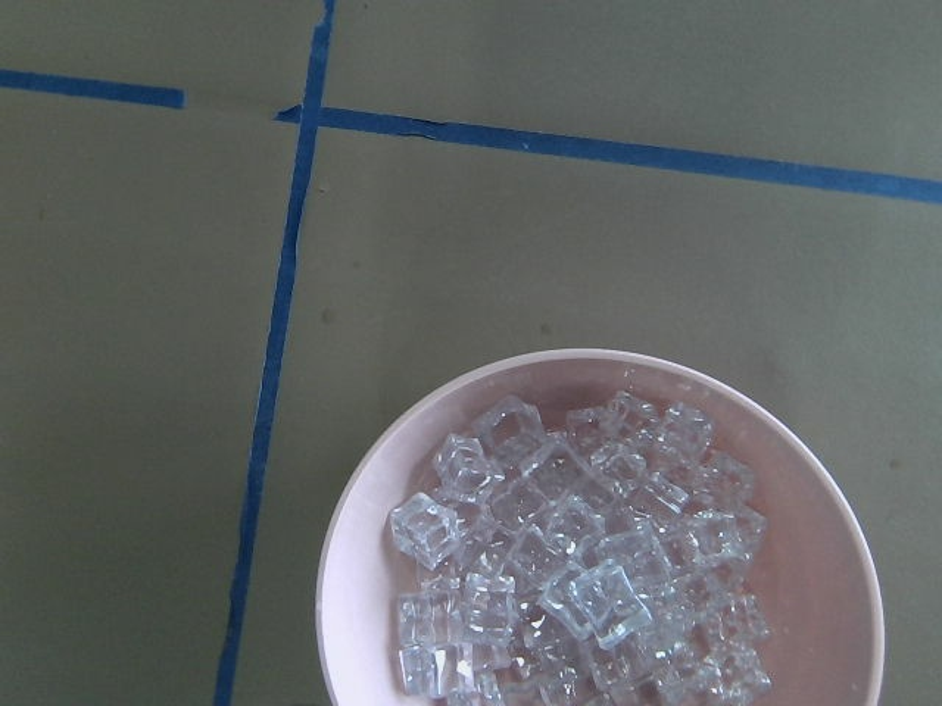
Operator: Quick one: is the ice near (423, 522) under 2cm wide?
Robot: No.
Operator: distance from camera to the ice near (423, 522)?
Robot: 30.3cm.
